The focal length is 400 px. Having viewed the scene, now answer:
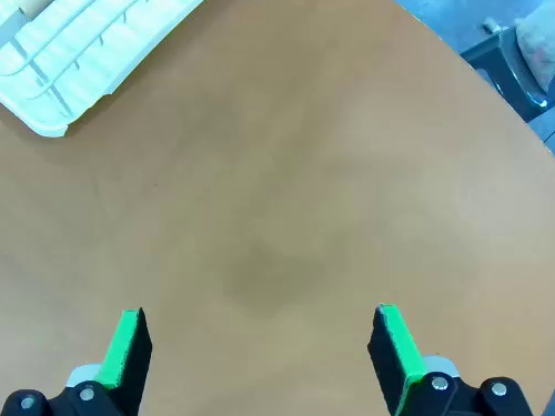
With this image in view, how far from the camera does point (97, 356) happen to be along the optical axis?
26.8 centimetres

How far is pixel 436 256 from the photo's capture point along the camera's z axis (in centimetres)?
33.9

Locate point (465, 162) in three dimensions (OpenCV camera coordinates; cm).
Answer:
(18.3, -4.5, 36.1)

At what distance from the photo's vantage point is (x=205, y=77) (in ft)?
1.041

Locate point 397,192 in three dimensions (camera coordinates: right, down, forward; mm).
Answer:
(105, -14, 339)

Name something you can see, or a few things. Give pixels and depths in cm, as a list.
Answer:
- table (278, 175): 31.8 cm

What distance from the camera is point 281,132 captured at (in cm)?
32.4

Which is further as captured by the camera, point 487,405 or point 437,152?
point 437,152

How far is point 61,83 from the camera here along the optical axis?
0.289m

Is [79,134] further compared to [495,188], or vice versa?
[495,188]

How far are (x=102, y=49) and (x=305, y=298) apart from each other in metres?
0.268

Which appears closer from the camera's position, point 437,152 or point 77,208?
point 77,208

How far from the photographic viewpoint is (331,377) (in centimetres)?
30.3

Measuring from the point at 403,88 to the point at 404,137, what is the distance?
0.163 ft

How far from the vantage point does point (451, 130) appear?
0.362 m

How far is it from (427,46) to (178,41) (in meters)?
0.246

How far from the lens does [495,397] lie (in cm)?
9.6

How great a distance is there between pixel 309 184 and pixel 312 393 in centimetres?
16.9
